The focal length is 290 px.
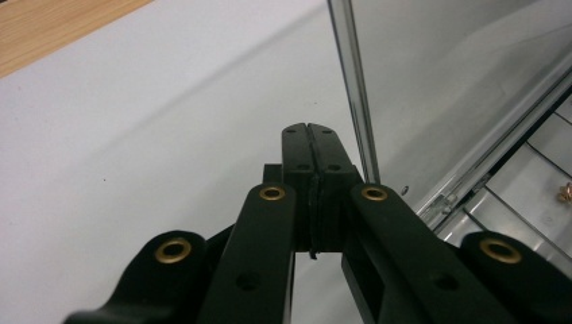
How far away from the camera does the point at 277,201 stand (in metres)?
0.074

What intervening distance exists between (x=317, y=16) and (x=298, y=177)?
0.161 m

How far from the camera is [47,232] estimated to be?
143 mm

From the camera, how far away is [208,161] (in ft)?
0.522

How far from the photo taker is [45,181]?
0.153 metres

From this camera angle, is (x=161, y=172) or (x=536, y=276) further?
(x=161, y=172)

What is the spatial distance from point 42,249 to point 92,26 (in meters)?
0.157

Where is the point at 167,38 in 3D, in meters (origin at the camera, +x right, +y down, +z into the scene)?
(-0.079, -0.083, 0.195)

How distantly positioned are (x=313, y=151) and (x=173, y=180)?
9.1cm

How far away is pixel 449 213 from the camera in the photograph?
0.336ft

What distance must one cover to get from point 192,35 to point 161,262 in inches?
6.97

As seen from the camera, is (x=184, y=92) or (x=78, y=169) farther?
(x=184, y=92)

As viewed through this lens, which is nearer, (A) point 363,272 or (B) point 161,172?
(A) point 363,272

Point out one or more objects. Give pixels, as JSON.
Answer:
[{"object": "lid", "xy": [458, 66]}]

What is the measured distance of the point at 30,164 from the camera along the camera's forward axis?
157 millimetres

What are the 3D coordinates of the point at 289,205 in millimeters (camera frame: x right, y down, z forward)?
(1, 11, 72)

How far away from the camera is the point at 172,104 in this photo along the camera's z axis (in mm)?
173

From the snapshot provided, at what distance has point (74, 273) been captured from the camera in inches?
5.33
